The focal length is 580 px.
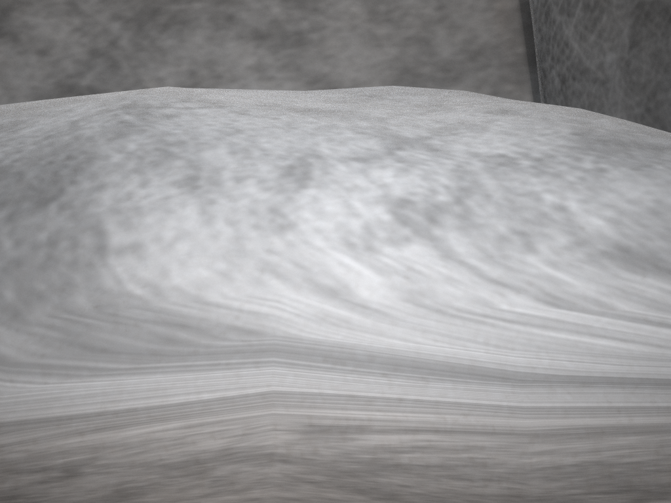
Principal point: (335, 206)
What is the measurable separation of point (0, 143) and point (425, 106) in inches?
6.8

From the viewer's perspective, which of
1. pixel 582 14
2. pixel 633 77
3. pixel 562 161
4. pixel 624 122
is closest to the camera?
pixel 562 161

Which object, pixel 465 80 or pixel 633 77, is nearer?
pixel 633 77

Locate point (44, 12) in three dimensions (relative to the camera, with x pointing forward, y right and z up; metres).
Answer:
(0.45, -0.22, 0.15)

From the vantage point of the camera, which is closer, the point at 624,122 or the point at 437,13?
the point at 624,122

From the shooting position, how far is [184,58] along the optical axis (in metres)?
0.44

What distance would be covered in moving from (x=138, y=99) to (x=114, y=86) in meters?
0.24

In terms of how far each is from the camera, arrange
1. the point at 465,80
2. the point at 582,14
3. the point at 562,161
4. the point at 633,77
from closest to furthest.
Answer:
1. the point at 562,161
2. the point at 633,77
3. the point at 582,14
4. the point at 465,80

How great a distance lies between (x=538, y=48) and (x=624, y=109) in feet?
0.28

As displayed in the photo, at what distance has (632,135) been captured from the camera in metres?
0.21

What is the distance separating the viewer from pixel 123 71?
443 millimetres

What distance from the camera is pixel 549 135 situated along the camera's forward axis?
8.0 inches

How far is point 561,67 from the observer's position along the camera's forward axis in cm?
38

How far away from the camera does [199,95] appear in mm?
251

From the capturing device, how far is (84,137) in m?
0.20

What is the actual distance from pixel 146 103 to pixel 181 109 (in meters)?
0.01

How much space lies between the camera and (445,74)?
43cm

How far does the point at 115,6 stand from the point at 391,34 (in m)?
0.21

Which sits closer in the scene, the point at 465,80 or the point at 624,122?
the point at 624,122

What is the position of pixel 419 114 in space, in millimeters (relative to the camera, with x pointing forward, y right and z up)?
(247, 36, 39)

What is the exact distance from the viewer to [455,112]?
25 centimetres

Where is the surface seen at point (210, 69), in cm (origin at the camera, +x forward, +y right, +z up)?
(44, -10, 10)
